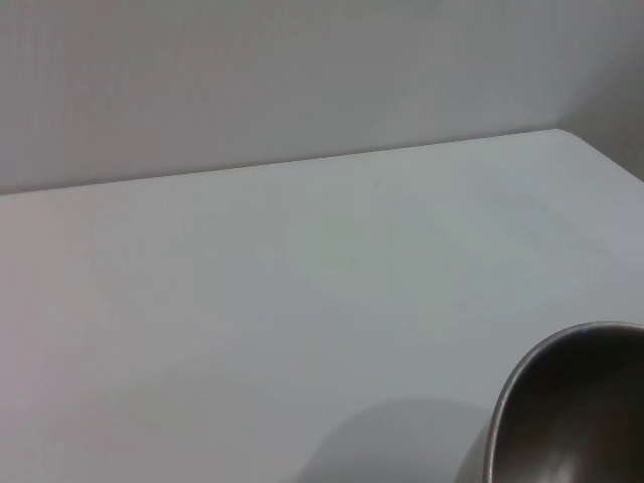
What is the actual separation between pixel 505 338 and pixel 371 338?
8.8 centimetres

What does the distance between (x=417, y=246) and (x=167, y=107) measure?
0.653 feet

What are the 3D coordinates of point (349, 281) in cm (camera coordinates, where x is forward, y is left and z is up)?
(40.6, -2.3, -2.5)

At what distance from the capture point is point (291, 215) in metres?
0.451

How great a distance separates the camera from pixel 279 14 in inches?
15.78

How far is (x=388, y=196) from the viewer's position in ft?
1.609

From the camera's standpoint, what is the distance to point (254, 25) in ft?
1.305

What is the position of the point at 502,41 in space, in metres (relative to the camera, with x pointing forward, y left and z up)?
(0.514, -0.155, 0.168)

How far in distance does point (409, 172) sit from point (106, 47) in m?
0.264

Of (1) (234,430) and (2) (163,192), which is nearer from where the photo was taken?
(1) (234,430)

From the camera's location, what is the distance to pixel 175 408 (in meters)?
0.316

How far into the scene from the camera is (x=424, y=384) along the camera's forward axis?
1.150 feet

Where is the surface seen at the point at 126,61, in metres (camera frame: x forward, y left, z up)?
(0.373, 0.114, 0.110)

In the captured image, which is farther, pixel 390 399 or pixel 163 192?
pixel 163 192

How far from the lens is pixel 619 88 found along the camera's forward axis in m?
0.642

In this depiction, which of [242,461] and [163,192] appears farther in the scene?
[163,192]

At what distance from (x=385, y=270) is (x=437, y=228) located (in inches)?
2.77

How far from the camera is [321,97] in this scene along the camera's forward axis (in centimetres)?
46.6

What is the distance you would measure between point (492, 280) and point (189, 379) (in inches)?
8.69

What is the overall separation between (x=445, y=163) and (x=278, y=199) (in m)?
0.169

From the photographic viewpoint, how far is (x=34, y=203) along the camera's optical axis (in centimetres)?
40.7
